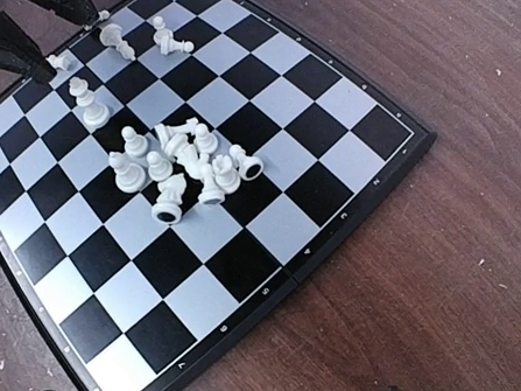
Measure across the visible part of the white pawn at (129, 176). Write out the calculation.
Actual size: about 2.6 cm
Opposite edges: (122, 153), (134, 191)
Apparent size = sqrt((134 - 122)^2 + (191 - 153)^2) = 40 px
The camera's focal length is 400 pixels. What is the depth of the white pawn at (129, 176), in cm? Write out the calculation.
Depth = focal length * actual size / apparent size = 400 * 2.6 / 40 = 26.0 cm
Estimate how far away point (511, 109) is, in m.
0.255
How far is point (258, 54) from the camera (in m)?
0.279
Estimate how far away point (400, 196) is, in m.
0.244
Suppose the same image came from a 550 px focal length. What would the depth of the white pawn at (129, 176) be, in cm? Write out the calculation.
Depth = focal length * actual size / apparent size = 550 * 2.6 / 40 = 35.8 cm
